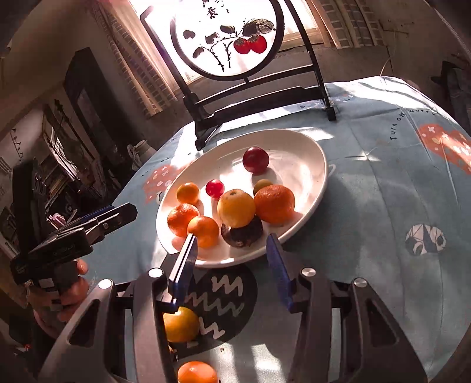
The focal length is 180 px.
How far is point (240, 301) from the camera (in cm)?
15.4
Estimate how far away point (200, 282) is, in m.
0.19
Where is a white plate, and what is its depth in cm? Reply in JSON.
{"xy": [298, 162], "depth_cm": 24.8}
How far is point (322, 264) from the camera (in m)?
0.14
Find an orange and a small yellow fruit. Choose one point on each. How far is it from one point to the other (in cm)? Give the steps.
Orange: pixel (273, 200), depth ≈ 17.4 cm
Small yellow fruit: pixel (182, 325), depth ≈ 12.8 cm
Gap across the image ≈ 14.2 cm
Depth gap = 17.4 - 12.8 = 4.6 cm
Straight-line distance = √(gap across the image² + depth gap²) = √(14.2² + 4.6²) = 14.9 cm
